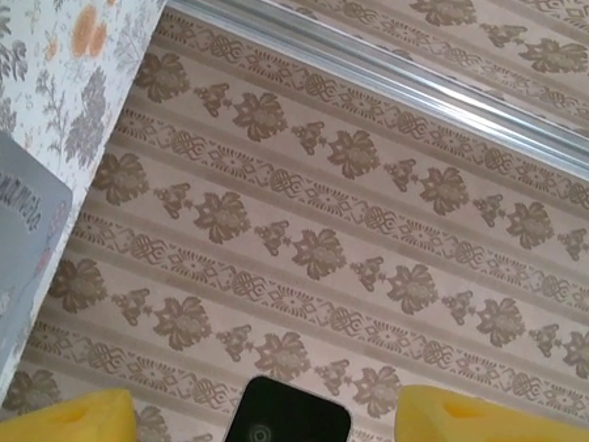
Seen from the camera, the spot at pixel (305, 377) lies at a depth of sixty-five centimetres.
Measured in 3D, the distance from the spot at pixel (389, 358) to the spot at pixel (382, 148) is twenty-eight centimetres.
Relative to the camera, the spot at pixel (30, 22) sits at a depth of twenty-eight centimetres.
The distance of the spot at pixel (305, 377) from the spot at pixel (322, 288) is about twelve centimetres.
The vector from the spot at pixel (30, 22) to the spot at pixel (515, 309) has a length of sixty-seven centimetres.
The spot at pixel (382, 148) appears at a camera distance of seventy centimetres.
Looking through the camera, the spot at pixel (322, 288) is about sixty-seven centimetres away.
